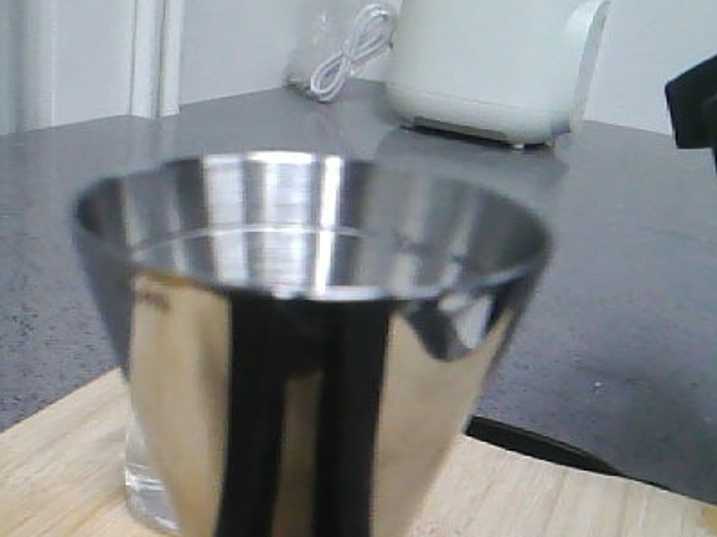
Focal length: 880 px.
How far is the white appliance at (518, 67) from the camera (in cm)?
88.9
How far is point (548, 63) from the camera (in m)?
0.87
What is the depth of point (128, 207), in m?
0.10
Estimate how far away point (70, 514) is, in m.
0.24
